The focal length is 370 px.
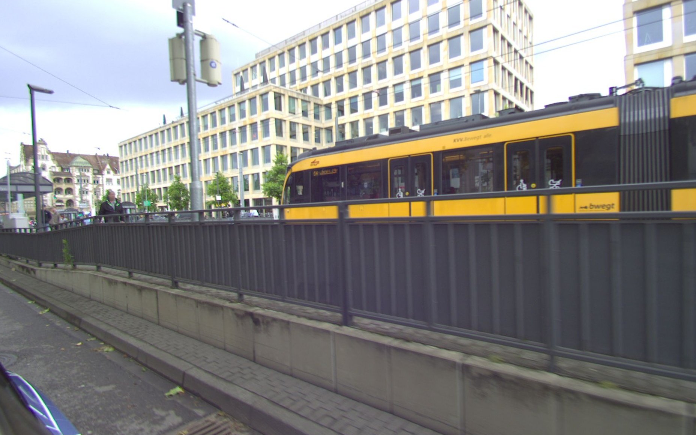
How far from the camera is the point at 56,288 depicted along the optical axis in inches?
296

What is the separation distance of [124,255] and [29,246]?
6.40m

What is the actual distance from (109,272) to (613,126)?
10.3m

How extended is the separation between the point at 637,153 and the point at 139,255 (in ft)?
31.8

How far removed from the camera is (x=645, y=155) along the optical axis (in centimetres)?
796

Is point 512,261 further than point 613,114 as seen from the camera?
No

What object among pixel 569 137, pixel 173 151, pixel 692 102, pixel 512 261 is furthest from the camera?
pixel 173 151

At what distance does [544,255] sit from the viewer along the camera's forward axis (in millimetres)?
1978

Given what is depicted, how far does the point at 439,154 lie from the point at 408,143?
1.10 metres

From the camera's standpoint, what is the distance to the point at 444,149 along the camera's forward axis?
10664 millimetres

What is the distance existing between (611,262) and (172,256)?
4.42 metres

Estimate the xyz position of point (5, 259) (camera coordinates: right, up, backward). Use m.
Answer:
(-11.35, -1.34, -12.12)

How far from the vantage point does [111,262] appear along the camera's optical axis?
5934 mm

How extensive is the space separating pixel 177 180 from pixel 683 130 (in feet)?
203

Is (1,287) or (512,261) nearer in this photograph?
(512,261)

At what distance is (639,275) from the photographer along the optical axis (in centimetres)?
177

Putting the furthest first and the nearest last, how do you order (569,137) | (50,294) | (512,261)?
(569,137)
(50,294)
(512,261)

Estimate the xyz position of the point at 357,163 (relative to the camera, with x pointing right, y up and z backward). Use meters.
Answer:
(0.30, 1.76, -12.60)

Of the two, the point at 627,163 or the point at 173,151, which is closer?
the point at 627,163

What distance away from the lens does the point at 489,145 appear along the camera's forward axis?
32.3 ft

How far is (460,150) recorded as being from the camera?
10434mm

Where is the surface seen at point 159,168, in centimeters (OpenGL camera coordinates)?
(-3875, 976, -7613)

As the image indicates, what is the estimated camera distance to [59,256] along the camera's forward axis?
7.83 m
